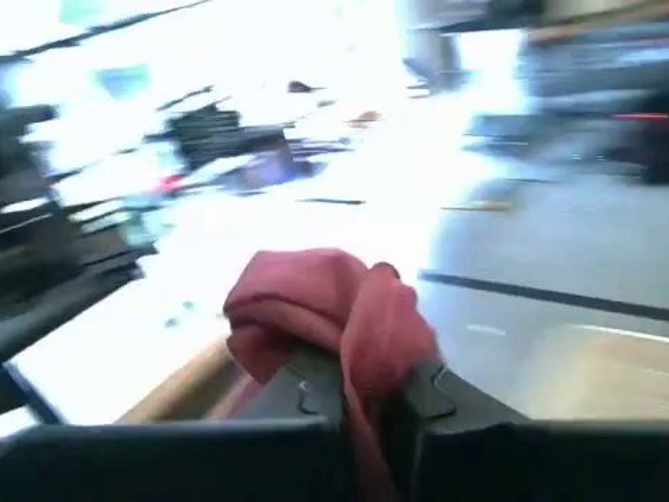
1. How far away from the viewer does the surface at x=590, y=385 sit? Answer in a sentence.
The range from the camera to the surface at x=590, y=385 is 0.33 m.
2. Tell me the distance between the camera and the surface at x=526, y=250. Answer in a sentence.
In camera coordinates, the surface at x=526, y=250 has a depth of 2.32 m.
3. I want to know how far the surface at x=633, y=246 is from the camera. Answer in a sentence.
Relative to the camera, the surface at x=633, y=246 sits at a depth of 2.10 m.
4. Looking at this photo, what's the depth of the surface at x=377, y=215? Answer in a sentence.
From the lens, the surface at x=377, y=215 is about 3.21 m away.
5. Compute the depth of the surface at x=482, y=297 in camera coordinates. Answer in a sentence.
Looking through the camera, the surface at x=482, y=297 is about 2.11 m away.
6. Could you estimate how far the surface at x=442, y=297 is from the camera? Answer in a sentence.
From the look of it, the surface at x=442, y=297 is 2.20 m from the camera.
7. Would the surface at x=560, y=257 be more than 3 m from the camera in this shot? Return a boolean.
False
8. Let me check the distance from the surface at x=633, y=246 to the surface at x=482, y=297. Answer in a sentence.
The vector from the surface at x=633, y=246 to the surface at x=482, y=297 has a length of 0.71 m.
